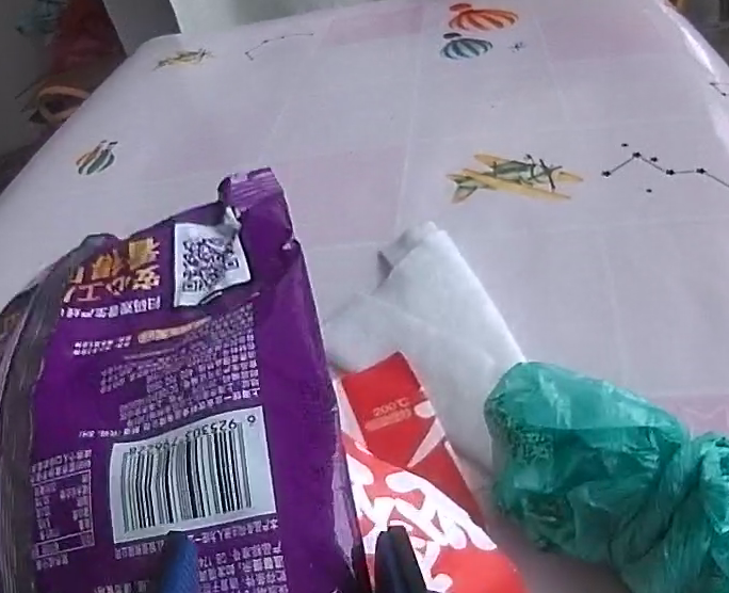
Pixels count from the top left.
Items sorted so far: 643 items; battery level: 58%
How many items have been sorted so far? So far, 643 items have been sorted.
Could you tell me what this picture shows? Some packaging, a folded white tissue or cloth and a knotted plastic bag lie on a pale tabletop decorated with balloons, planes and constellations.
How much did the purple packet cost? Can't tell from the photo.
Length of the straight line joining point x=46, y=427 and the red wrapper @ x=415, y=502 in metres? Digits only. 0.084
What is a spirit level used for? It is used to check whether a surface is perfectly horizontal or vertical.
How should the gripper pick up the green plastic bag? Grip it gently by the twisted, gathered part so the thin plastic doesn't tear.
